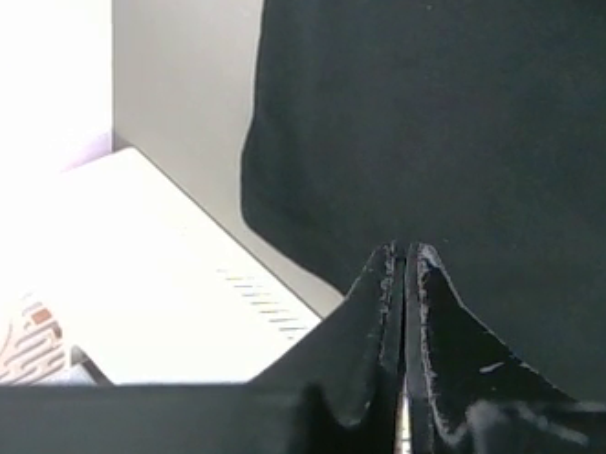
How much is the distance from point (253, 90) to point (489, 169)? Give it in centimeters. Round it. 12
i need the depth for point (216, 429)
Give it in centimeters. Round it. 3
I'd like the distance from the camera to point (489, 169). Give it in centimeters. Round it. 23
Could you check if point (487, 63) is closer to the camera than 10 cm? Nope.
